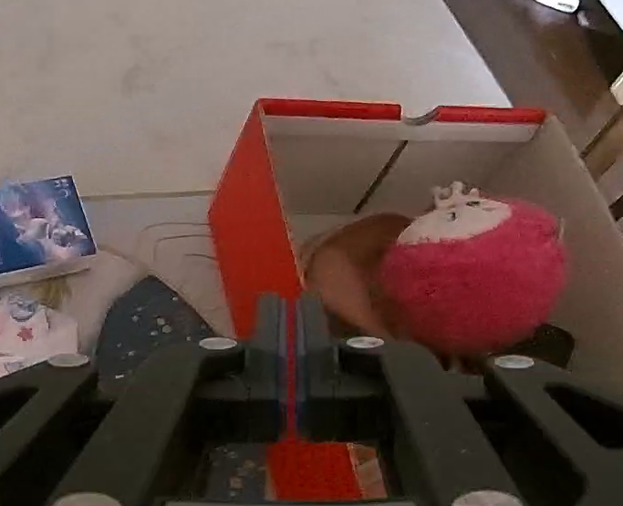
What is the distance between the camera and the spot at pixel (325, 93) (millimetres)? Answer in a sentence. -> Measured from the camera, the spot at pixel (325, 93) is 514 mm away.
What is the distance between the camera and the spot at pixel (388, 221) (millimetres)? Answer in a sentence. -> The range from the camera to the spot at pixel (388, 221) is 417 mm.
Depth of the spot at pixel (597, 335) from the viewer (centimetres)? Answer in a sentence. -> The range from the camera to the spot at pixel (597, 335) is 40.2 cm.
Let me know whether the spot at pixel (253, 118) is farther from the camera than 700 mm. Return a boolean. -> False
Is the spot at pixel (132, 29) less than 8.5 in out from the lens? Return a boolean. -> False
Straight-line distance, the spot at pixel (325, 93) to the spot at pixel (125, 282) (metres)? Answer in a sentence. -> The estimated distance from the spot at pixel (125, 282) to the spot at pixel (325, 93) is 0.228 m.
